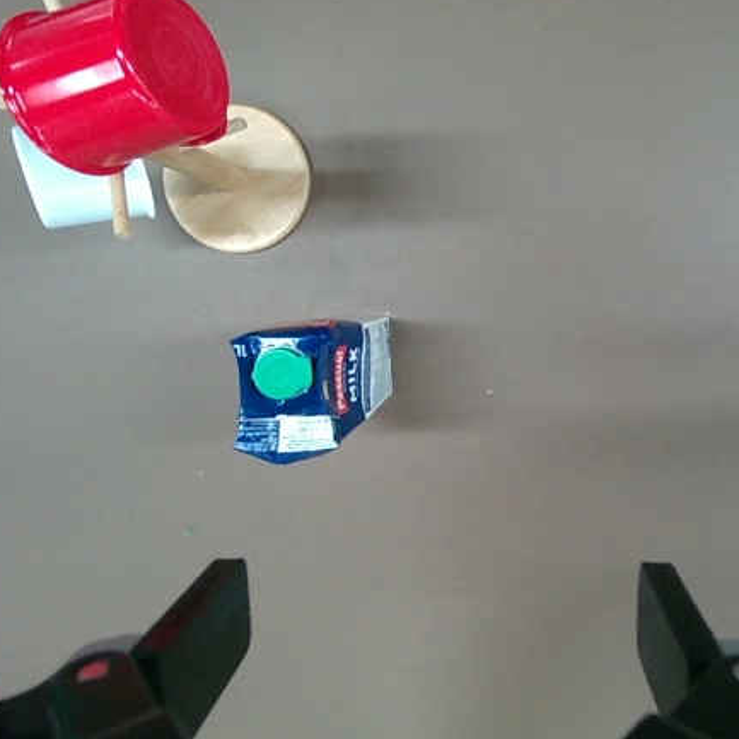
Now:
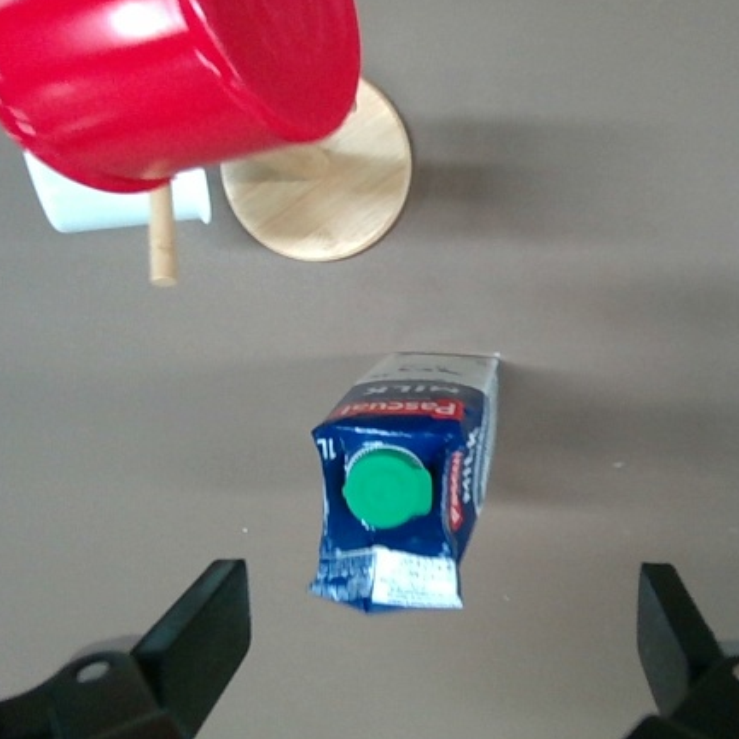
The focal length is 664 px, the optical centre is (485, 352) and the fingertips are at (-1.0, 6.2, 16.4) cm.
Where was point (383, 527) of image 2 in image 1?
[280, 398]
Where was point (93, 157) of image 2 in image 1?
[76, 154]
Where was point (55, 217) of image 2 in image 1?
[45, 216]
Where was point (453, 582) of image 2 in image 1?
[329, 431]
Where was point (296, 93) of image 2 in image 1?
[191, 108]
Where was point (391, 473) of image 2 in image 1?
[283, 362]
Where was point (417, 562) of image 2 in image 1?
[305, 421]
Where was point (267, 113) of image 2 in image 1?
[174, 120]
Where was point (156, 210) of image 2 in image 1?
[114, 190]
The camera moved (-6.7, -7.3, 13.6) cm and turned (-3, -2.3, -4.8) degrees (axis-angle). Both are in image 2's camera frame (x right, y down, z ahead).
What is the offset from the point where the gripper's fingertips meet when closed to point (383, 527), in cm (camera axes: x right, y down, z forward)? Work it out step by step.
In image 1: (280, 398)
Lens distortion: small
Without the rotation = (280, 398) rotated by (3, 2.3, 4.8) degrees = (307, 347)
Shift in y = 347 - 527 = -180 px
Pixels from centre = 347 - 352 = -5 px
Depth = (focal length × move down - pixels from centre × move ahead) / shift = (664 × (-7.3) - (-5) × 13.6) / (-180) = (-4847.2 - (-68)) / (-180) = -4779.2 / (-180) = 26.6 cm
Right of the camera = (x - centre x) × depth / focal length = (383 - 485) × 26.6 / 664 = -4.1 cm
Down from the camera = (y - centre y) × depth / focal length = (527 - 352) × 26.6 / 664 = 7.0 cm
Offset = (right, down, depth) - fingertips = (-4.1, 7.0, 26.6) - (-1.0, 6.2, 16.4) = (-3.1, 0.8, 10.2) cm
Is that point where the fingertips would close? no
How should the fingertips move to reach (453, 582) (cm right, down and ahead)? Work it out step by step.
In image 1: (329, 431)
Lens distortion: small
Without the rotation = (329, 431) rotated by (3, 2.3, 4.8) degrees = (353, 383)
Shift in y = 383 - 582 = -199 px
Pixels from centre = 383 - 352 = 31 px
Depth = (focal length × move down - pixels from centre × move ahead) / shift = (664 × (-7.3) - 31 × 13.6) / (-199) = (-4847.2 - 421.6) / (-199) = -5268.8 / (-199) = 26.5 cm
Right of the camera = (x - centre x) × depth / focal length = (453 - 485) × 26.5 / 664 = -1.3 cm
Down from the camera = (y - centre y) × depth / focal length = (582 - 352) × 26.5 / 664 = 9.2 cm
Offset = (right, down, depth) - fingertips = (-1.3, 9.2, 26.5) - (-1.0, 6.2, 16.4) = (-0.3, 3.0, 10.1) cm
Is that point where the fingertips would close? no
